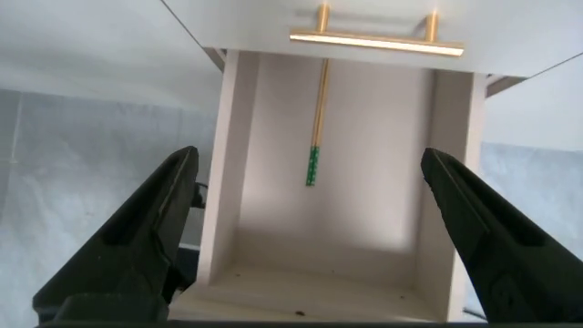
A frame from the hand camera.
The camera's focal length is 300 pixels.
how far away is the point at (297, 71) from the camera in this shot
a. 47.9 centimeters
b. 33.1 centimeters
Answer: a.
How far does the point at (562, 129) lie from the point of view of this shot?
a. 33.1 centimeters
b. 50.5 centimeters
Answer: b.
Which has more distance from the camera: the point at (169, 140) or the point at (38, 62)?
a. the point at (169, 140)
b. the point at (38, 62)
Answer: a.
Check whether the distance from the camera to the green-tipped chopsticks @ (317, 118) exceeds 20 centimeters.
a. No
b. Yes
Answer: b.
